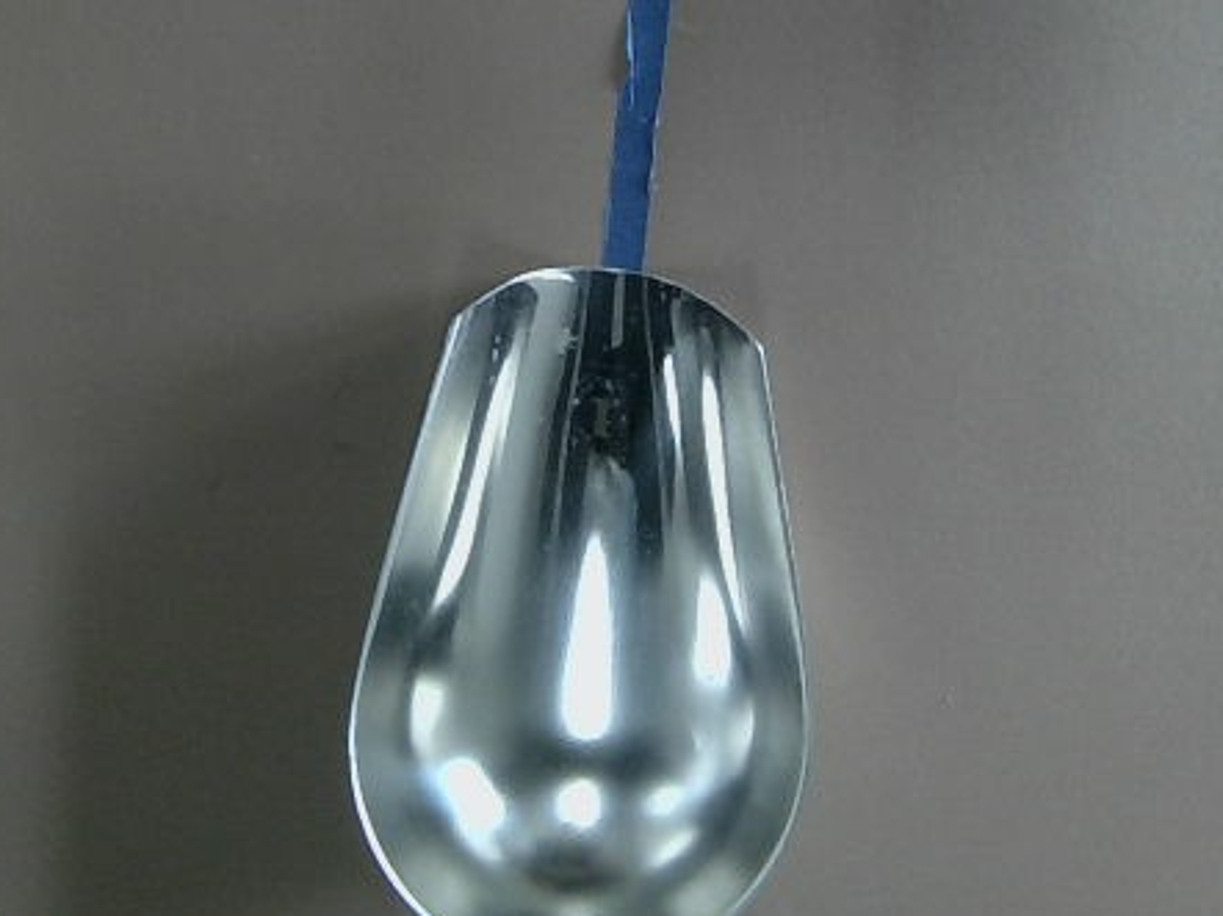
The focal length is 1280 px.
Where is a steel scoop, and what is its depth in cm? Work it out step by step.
Location: (576, 731)
Edge pixels: (374, 610), (795, 610)
Size in the image = 795 - 374 = 421 px
Physical size ~ 9.4 cm
Distance from the camera = focal length * physical size / size in the image = 1280 * 9.4 / 421 = 28.6 cm
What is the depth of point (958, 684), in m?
0.315
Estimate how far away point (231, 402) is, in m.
0.311
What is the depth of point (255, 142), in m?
0.307
